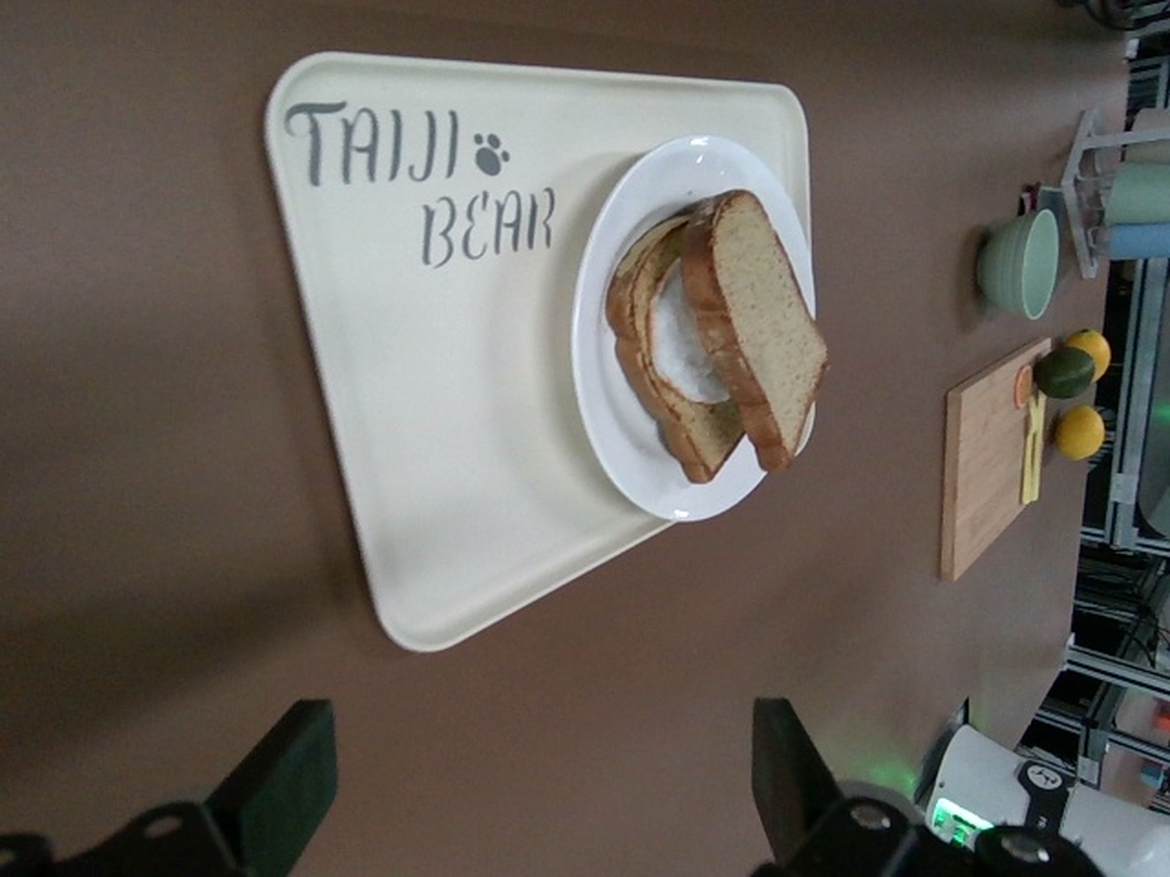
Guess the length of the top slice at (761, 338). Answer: The maximum extent of the top slice at (761, 338) is roughly 15.3 centimetres.
